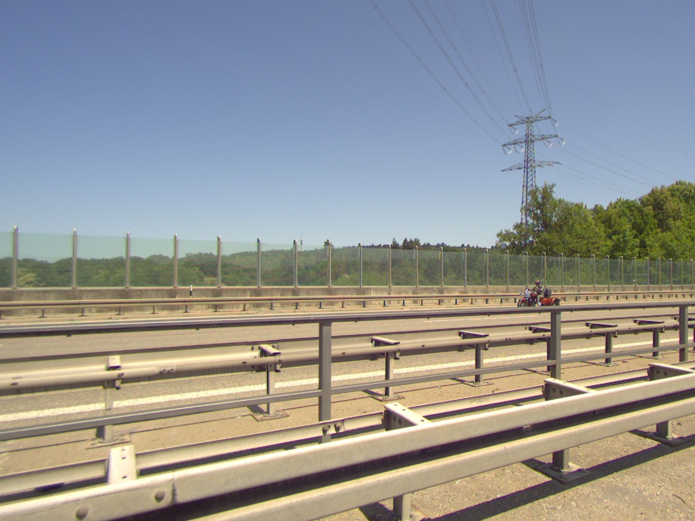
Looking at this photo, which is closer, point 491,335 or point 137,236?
point 491,335

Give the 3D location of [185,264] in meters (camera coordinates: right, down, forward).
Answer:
(-7.78, 0.19, 22.41)

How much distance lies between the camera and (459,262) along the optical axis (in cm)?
3042

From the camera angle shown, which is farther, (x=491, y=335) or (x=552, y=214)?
(x=552, y=214)

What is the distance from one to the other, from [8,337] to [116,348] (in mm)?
4331

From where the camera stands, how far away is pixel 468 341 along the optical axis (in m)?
5.47

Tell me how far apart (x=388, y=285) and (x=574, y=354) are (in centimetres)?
1994

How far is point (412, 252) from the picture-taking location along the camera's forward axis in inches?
1116

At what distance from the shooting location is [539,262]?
33.5 meters

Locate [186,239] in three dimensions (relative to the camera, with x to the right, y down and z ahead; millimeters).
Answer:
(-7803, -977, 22611)

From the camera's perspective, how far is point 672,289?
3979cm

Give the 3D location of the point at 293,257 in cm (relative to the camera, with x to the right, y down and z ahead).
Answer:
(-288, -14, 2481)

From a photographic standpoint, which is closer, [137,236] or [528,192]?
[137,236]

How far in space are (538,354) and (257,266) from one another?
18.0 metres

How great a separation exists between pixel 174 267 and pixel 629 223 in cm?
6457

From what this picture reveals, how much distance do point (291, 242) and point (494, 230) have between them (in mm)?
50661

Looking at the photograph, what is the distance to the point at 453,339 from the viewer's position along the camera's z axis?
5235 mm

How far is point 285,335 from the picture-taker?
1179cm

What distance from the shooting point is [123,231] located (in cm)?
2124

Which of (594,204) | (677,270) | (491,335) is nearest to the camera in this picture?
(491,335)

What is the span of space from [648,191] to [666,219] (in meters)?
5.20

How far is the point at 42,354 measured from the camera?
926 centimetres

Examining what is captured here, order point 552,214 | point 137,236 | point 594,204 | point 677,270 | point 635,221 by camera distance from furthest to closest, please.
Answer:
point 594,204
point 552,214
point 635,221
point 677,270
point 137,236
